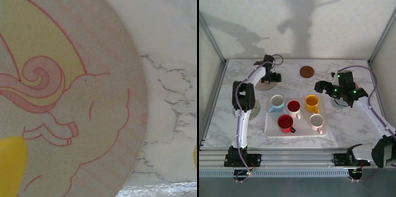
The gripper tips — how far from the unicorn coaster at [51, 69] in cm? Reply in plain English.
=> Straight-line range from the fingertips to the unicorn coaster at [51, 69]: 5.1 centimeters.
